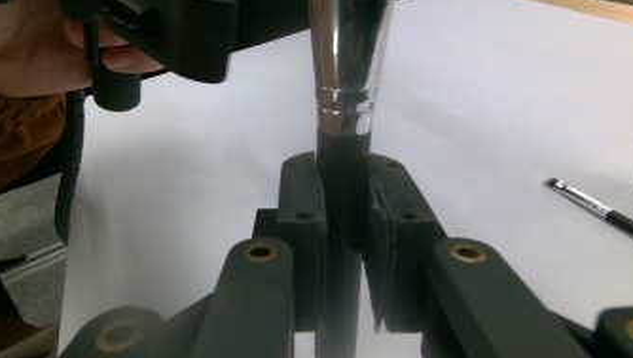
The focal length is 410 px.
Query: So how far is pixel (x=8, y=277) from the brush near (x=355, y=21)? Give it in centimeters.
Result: 140.6 cm.
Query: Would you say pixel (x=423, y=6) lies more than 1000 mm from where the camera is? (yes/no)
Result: No.
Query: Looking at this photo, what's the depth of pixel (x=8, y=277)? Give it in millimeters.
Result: 1128 mm.
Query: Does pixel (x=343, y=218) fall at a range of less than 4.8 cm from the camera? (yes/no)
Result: No.
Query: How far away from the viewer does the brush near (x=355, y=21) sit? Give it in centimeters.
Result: 6.6 cm.
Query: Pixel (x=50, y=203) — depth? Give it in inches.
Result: 53.9 in.
